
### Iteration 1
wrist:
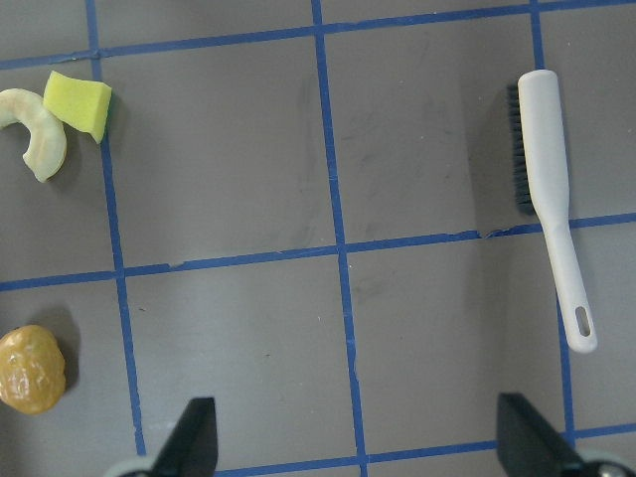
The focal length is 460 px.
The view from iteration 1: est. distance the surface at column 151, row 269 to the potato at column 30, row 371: 5.9 inches

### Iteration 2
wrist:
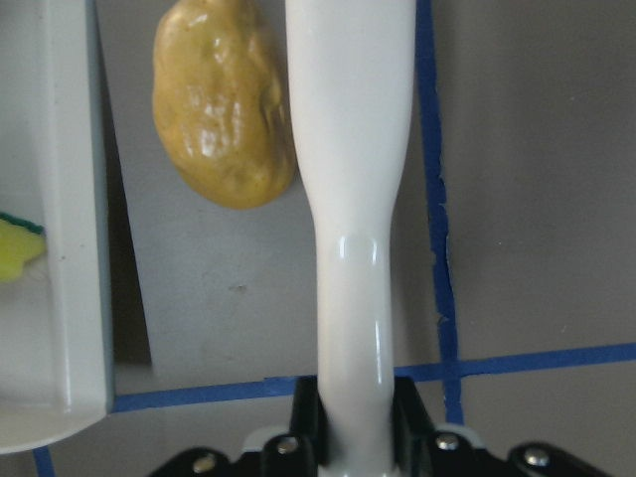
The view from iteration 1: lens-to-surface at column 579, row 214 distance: 19.9 inches
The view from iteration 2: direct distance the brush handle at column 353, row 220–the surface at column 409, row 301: 4.3 inches
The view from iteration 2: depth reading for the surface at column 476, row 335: 9.7 inches
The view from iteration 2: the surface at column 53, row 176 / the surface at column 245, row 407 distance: 6.3 inches
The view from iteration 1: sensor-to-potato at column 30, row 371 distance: 18.0 inches
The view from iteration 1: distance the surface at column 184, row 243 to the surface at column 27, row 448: 11.5 inches
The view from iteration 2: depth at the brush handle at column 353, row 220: 5.9 inches
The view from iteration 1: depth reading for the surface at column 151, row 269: 19.8 inches
